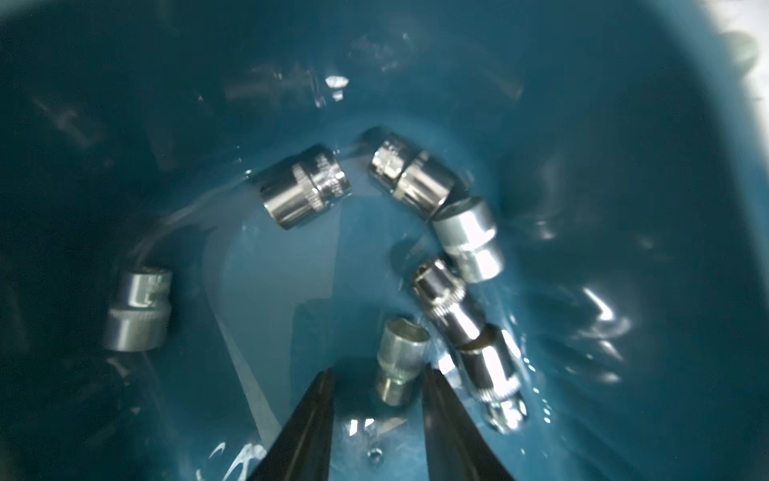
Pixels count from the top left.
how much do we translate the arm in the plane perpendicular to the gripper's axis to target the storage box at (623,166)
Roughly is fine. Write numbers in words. Five centimetres to the right, eight centimetres up
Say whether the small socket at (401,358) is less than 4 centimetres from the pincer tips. Yes
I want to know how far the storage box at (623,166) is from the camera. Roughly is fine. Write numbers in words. Five centimetres
